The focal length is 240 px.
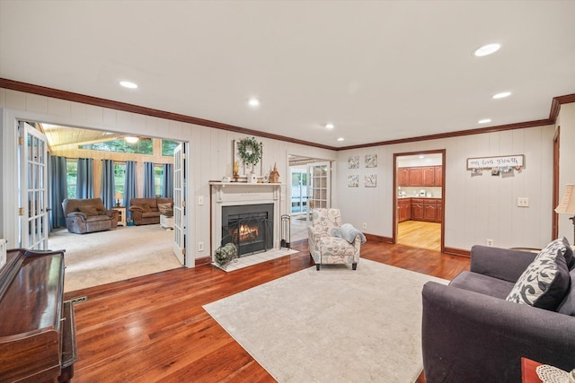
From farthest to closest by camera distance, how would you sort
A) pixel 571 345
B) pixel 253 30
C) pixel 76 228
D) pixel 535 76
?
pixel 76 228 > pixel 535 76 > pixel 253 30 > pixel 571 345

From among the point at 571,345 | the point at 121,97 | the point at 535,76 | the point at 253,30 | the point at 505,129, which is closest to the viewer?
the point at 571,345

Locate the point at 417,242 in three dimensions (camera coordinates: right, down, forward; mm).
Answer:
(2987, 1178, 5461)

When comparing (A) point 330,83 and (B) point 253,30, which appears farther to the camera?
(A) point 330,83

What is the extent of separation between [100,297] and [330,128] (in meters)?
4.01

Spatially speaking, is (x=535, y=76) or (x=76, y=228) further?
(x=76, y=228)

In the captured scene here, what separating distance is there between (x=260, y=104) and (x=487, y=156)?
4.04m

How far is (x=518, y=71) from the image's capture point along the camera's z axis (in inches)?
82.5

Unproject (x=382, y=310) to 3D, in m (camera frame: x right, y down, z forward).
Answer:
(0.98, 1.24, 2.46)

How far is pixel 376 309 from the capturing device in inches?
97.7

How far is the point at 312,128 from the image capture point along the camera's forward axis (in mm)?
4219

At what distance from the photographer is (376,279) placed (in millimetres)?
3285

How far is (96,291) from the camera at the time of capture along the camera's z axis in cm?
287

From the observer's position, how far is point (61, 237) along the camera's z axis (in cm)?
582

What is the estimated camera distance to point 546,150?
143 inches

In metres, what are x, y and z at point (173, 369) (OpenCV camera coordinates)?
(-0.81, 1.27, 1.69)

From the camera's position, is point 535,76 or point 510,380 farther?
point 535,76

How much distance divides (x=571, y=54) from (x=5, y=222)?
5.18m

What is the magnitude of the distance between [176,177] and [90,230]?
4.20 metres

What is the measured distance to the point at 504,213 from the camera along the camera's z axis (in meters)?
4.02

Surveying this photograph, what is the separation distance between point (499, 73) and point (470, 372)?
7.89ft

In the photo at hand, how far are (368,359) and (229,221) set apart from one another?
2978mm

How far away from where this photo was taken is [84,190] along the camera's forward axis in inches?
295
